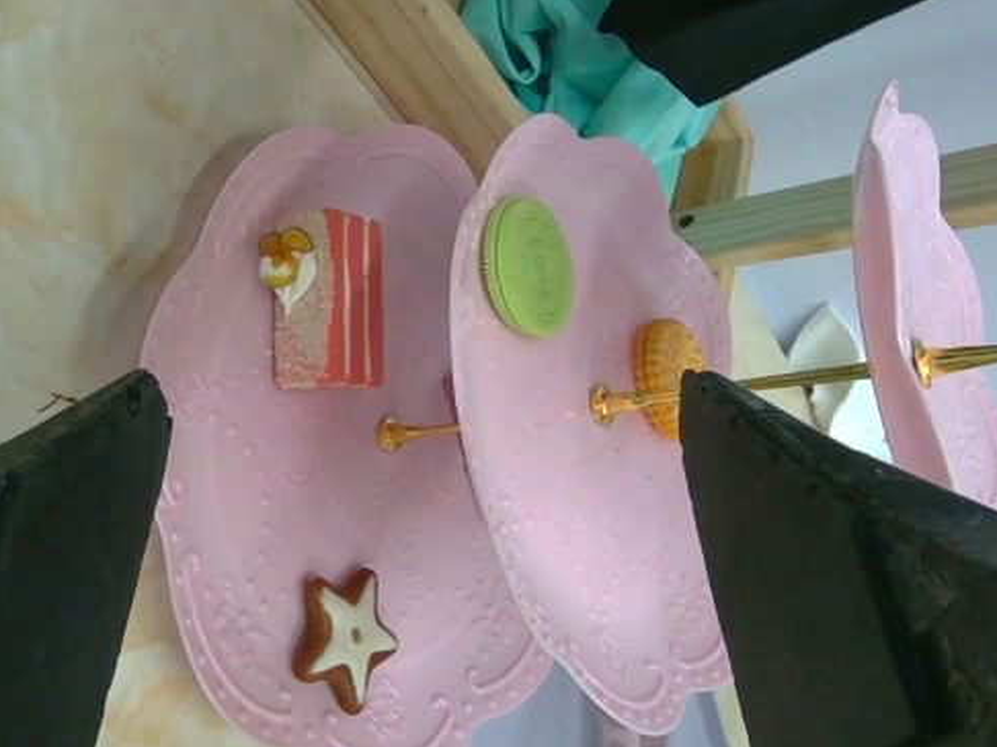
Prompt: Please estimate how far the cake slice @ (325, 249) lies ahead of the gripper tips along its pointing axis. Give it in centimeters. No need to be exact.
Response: 13 centimeters

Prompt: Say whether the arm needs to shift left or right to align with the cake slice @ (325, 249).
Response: left

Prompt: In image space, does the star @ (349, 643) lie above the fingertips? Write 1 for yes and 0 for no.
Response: 0

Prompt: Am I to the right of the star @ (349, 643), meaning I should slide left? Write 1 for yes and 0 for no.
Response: 1

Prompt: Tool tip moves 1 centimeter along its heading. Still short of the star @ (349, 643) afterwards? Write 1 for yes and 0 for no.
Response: 1

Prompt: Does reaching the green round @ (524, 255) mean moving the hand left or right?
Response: right

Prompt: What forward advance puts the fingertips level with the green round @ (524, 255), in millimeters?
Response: 102 millimeters

